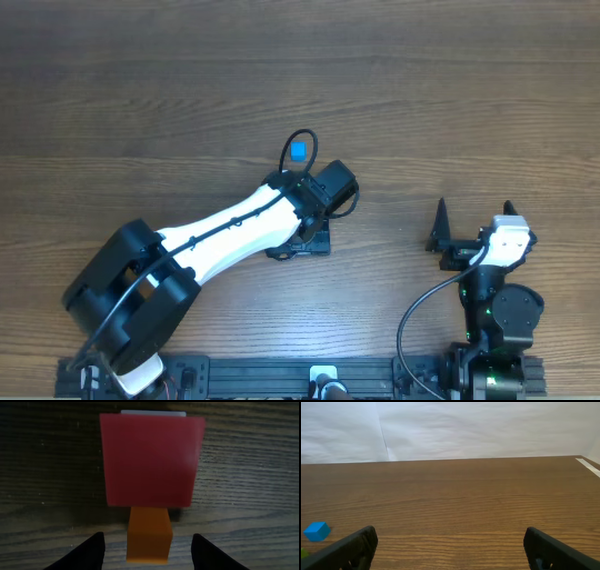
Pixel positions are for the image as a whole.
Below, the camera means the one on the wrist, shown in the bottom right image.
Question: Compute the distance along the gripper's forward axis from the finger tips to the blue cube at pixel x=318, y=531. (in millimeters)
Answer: 144 mm.

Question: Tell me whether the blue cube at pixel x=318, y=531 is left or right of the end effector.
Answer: Left.

